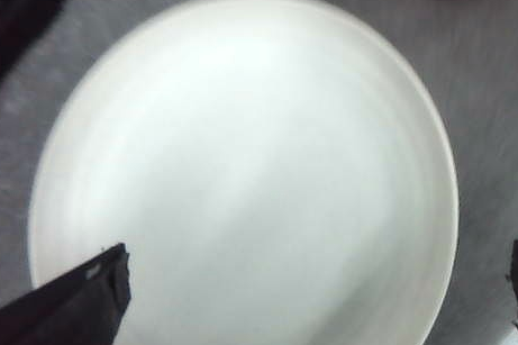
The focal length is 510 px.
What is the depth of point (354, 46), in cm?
24.1
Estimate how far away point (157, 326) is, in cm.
24.8
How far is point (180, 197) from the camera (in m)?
0.260
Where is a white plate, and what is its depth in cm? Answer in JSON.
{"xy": [253, 141], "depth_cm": 25.8}
